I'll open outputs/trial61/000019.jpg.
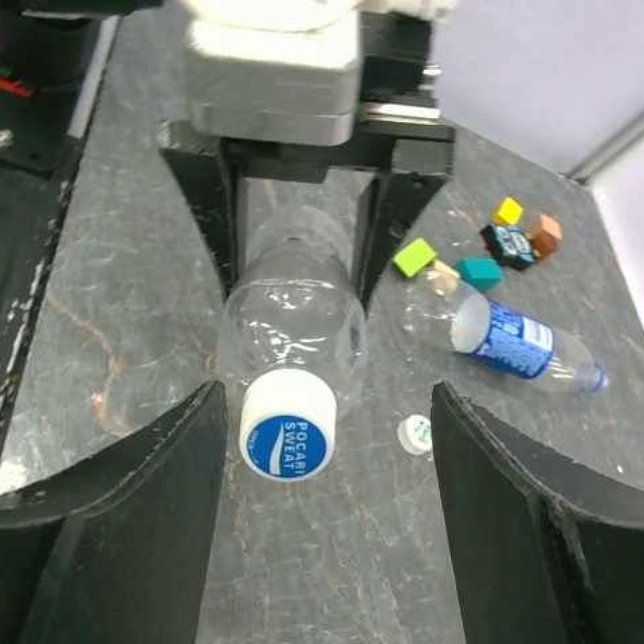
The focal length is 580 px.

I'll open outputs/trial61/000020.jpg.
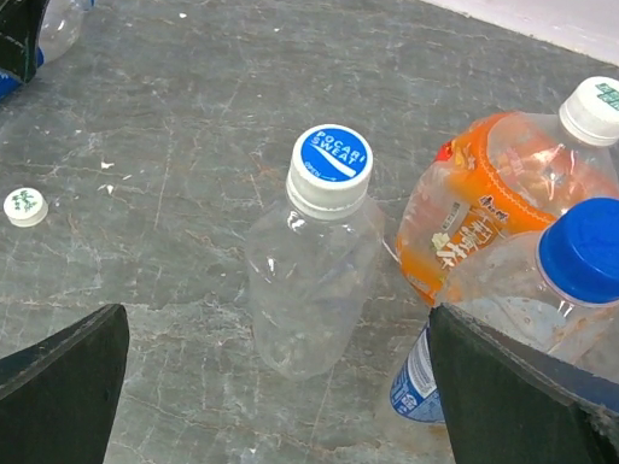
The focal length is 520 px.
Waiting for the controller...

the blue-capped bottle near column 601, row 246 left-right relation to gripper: right
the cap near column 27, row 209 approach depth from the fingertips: 20 cm
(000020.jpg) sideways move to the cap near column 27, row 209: 19 cm to the left
